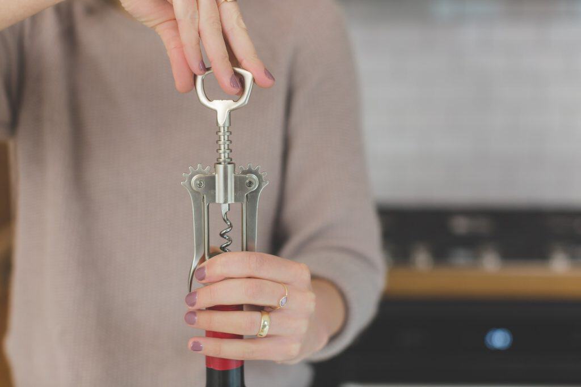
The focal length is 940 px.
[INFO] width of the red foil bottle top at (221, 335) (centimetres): 2.9
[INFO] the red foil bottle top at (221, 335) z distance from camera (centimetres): 74.8
